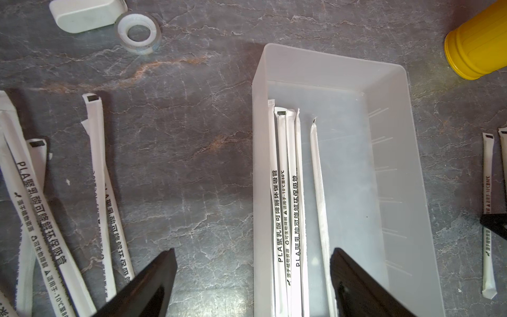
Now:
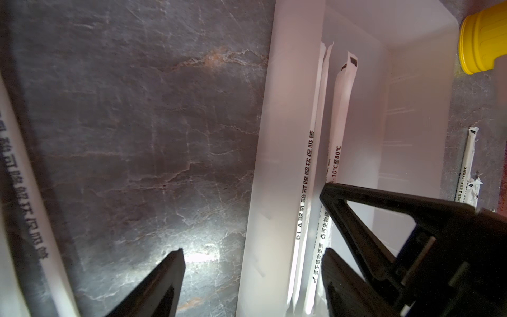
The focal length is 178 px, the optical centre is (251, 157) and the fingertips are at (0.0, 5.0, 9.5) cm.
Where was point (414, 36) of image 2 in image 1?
[374, 81]
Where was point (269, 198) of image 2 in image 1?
[260, 233]
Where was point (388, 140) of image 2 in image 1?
[378, 167]
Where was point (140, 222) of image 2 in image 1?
[179, 259]
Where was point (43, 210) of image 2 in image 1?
[128, 254]
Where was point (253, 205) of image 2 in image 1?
[255, 240]
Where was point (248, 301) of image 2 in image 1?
out of view
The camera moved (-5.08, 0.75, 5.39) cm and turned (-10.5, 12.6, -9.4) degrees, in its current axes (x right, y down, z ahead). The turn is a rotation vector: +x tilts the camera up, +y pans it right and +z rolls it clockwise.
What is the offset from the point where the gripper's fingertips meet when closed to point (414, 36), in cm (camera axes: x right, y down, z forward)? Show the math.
Same point in image 1: (374, 81)
Lens distortion: small
Corrected for the turn = (374, 81) rotated by (10.5, -12.6, 9.4) degrees = (343, 70)
Parallax in x = 343 - 414 = -71 px
Pixels from centre = 343 - 251 = 92 px
Depth = (focal length * move right - pixels from centre * move ahead) / parallax = (178 * (-5.08) - 92 * 5.39) / (-71) = (-904.24 - 495.88) / (-71) = -1400.12 / (-71) = 19.7 cm
Right of the camera ≈ 18.2 cm
Down from the camera ≈ -12.5 cm
From the fingertips = (right, down, depth) - fingertips = (18.2, -12.5, 19.7) - (0.0, 5.0, 9.5) = (18.2, -17.5, 10.2) cm
Would the fingertips close on that exact spot? no
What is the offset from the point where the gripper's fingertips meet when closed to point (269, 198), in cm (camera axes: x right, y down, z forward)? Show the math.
Same point in image 1: (260, 233)
Lens distortion: small
Corrected for the turn = (260, 233) rotated by (10.5, -12.6, 9.4) degrees = (212, 195)
Parallax in x = 212 - 269 = -57 px
Pixels from centre = 212 - 251 = -39 px
Depth = (focal length * move right - pixels from centre * move ahead) / parallax = (178 * (-5.08) - (-39) * 5.39) / (-57) = (-904.24 - (-210.21)) / (-57) = -694.03 / (-57) = 12.2 cm
Right of the camera = (x - centre x) * depth / focal length = (269 - 251) * 12.2 / 178 = 1.2 cm
Down from the camera = (y - centre y) * depth / focal length = (198 - 157) * 12.2 / 178 = 2.8 cm
From the fingertips = (right, down, depth) - fingertips = (1.2, 2.8, 12.2) - (0.0, 5.0, 9.5) = (1.2, -2.2, 2.7) cm
Would the fingertips close on that exact spot? no
